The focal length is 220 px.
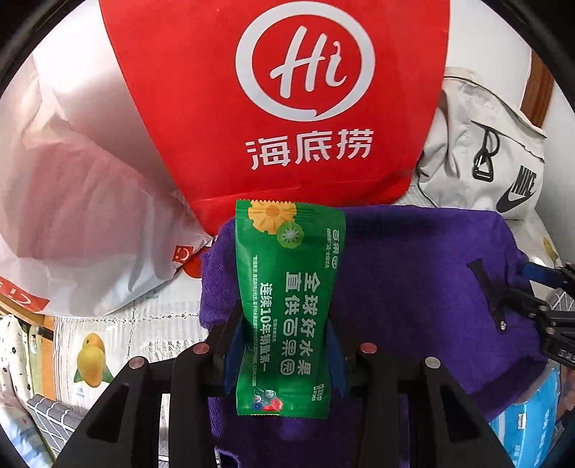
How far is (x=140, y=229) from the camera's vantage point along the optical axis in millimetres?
158

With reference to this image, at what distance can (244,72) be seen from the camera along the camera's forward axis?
95 millimetres

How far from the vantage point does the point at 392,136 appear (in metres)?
0.144

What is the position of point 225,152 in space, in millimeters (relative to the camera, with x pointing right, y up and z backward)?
(-42, 70, -144)

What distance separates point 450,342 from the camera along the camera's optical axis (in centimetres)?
14.4

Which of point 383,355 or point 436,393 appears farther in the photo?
point 383,355

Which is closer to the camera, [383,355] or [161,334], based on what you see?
[383,355]

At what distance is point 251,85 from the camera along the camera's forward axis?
103 mm

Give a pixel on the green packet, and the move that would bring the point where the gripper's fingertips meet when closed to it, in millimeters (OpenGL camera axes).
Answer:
(288, 306), offset (2, 9, 30)

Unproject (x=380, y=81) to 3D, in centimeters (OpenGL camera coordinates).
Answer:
(6.4, 11.2, -10.4)

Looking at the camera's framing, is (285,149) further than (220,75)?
Yes

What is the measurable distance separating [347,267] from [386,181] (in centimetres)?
9.0

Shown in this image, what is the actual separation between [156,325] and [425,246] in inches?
10.96

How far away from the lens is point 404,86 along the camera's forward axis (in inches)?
4.17

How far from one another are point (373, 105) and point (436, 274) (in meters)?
0.165

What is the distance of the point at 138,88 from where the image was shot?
0.086 meters

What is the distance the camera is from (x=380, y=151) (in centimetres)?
15.6

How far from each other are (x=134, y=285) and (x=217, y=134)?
0.471 ft
